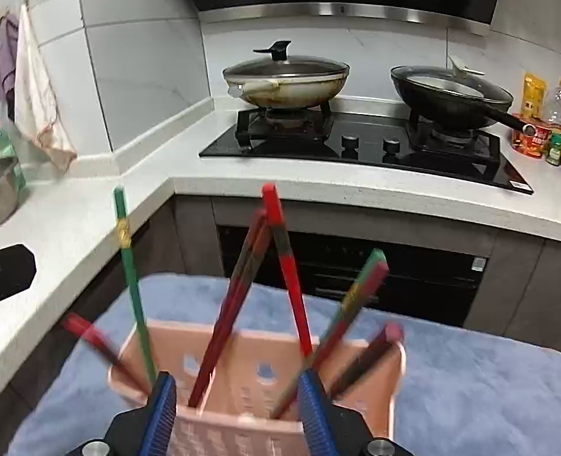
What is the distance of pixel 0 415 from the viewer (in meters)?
0.311

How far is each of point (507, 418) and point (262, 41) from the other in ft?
3.852

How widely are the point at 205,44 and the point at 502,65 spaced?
98.7cm

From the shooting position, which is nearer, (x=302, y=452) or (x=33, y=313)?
(x=302, y=452)

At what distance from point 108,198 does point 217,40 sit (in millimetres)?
753

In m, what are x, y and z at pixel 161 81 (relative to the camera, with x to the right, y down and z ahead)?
(-0.311, -0.420, 0.905)

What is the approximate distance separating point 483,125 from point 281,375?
2.637 ft

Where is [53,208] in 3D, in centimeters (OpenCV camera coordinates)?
(-47.2, -6.0, 65.1)

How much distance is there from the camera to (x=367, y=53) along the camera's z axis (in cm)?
103.4

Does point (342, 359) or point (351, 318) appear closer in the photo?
point (351, 318)

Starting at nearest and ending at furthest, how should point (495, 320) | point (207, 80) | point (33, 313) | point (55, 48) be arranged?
point (33, 313), point (55, 48), point (495, 320), point (207, 80)

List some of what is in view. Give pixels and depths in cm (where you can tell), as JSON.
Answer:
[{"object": "pink slotted holder", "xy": [264, 425], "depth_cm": 17.0}, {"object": "blurred red chopstick", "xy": [96, 344]}]

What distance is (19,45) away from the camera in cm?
57.9

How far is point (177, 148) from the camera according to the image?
88.8 cm

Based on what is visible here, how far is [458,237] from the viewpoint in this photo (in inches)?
25.99

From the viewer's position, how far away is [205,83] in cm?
116.8

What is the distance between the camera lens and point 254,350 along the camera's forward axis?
0.765 ft

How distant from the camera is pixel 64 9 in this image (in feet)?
1.829
